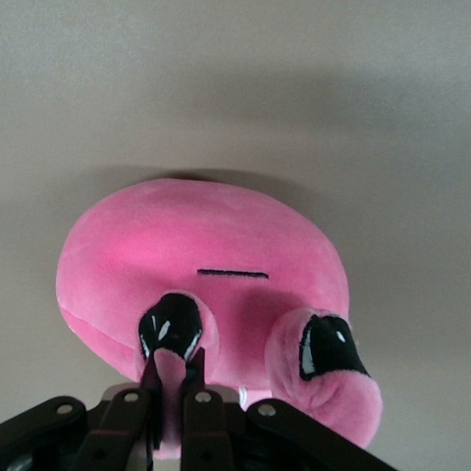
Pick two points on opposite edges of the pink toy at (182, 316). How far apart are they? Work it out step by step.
Actual size ≈ 15.1 cm
Edges: (68, 323), (347, 308)
Size in pixels = √((347 − 68)² + (323 − 308)²) = 279 px
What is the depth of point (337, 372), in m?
0.140
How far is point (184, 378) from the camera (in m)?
0.133
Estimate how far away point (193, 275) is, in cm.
18.2
